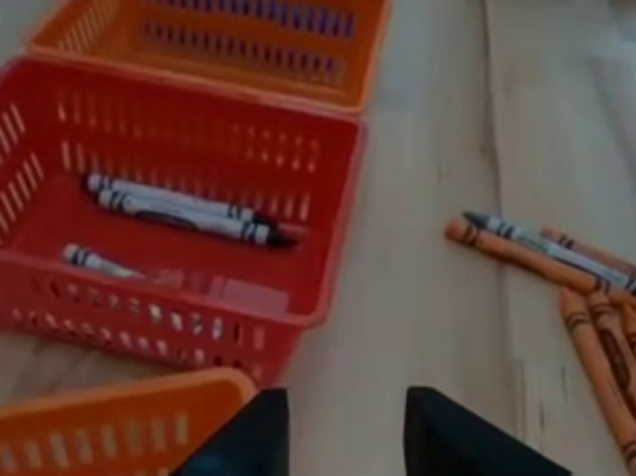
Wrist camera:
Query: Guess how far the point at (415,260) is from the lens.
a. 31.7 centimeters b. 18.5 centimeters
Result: a
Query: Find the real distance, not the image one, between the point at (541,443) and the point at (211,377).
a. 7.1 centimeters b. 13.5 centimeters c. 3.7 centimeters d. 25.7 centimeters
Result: b
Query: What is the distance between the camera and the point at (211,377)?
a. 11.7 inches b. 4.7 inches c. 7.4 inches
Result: c
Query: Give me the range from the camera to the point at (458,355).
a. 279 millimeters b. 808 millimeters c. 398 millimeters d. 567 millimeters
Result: a
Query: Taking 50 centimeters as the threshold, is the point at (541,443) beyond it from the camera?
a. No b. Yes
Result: a
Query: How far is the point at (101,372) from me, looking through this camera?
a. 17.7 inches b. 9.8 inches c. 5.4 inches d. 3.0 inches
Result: b
